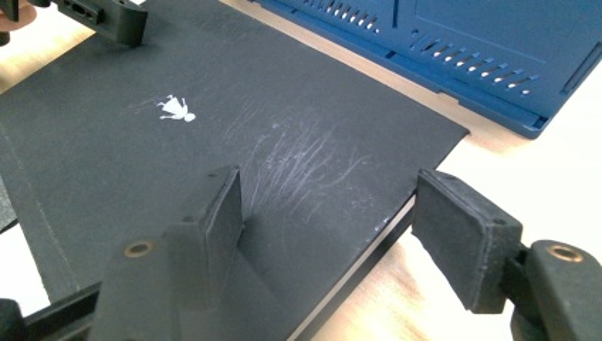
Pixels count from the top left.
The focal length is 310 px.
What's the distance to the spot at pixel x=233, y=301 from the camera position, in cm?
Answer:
8.6
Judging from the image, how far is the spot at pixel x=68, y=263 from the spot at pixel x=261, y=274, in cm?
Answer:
6.6
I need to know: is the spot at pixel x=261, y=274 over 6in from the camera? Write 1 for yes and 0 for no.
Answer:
0
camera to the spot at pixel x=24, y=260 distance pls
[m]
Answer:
0.159
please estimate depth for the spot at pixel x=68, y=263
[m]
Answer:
0.101
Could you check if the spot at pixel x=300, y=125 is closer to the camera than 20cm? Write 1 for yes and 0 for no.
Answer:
1
